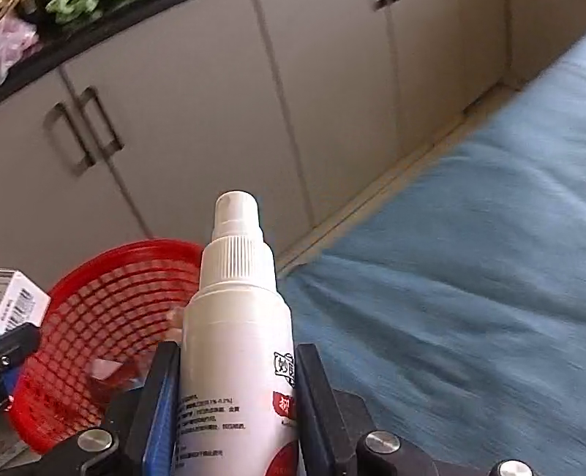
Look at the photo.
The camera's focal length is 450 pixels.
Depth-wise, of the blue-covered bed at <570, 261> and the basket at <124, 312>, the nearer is the blue-covered bed.
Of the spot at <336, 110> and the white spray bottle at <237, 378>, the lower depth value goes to the white spray bottle at <237, 378>.
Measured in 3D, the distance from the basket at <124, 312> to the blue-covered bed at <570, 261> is 376 mm.
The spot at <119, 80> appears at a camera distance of 680 mm.
